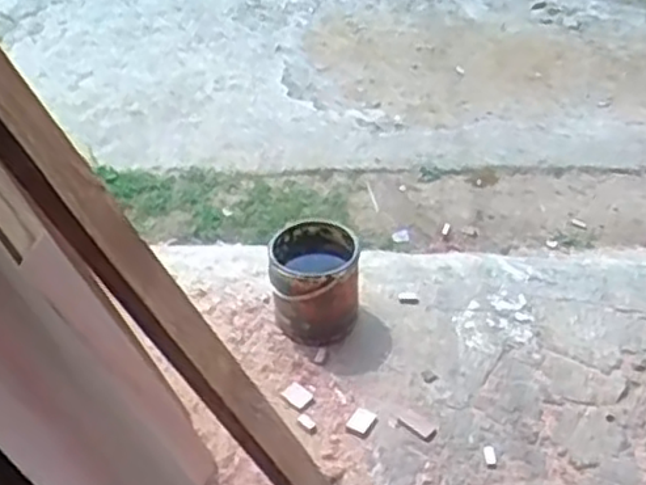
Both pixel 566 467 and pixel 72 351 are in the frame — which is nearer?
pixel 72 351

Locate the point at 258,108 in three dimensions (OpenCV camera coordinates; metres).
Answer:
(-0.191, -0.406, 2.524)

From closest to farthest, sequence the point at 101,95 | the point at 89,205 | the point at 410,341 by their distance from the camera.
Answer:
the point at 89,205 < the point at 410,341 < the point at 101,95

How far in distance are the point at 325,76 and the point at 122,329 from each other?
5.467 ft

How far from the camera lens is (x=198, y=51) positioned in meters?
2.850

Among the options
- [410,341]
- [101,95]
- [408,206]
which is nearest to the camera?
[410,341]

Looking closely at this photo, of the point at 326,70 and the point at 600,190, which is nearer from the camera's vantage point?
the point at 600,190

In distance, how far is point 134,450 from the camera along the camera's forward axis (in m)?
1.170

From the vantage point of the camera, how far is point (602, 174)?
7.333ft

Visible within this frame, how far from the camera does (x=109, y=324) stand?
1.224m

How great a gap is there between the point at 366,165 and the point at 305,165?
0.168 metres

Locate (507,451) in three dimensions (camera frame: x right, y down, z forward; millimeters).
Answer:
(334, 378, 1462)

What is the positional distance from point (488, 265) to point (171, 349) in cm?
97.2

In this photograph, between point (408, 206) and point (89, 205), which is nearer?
point (89, 205)

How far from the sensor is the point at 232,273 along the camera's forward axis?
1.841 m

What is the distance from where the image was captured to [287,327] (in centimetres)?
168.3

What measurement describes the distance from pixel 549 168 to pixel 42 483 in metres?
1.649

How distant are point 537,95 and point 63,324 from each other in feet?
6.350

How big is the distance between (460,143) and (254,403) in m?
1.376

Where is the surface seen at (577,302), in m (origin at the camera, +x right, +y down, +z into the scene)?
(0.546, 0.128, 1.727)

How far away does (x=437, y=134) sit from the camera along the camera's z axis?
2459 millimetres

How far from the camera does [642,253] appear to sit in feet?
6.330

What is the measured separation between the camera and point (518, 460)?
145.3cm
